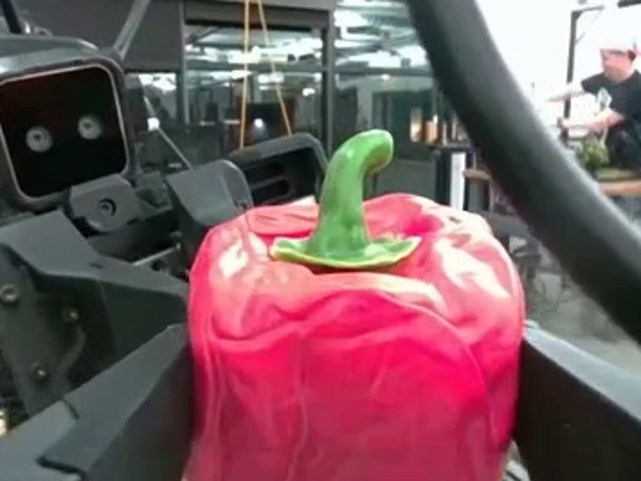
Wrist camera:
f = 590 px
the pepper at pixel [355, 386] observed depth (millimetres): 86
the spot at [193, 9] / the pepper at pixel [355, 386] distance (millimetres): 4533
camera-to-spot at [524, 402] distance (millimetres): 95
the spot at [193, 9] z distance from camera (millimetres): 4199
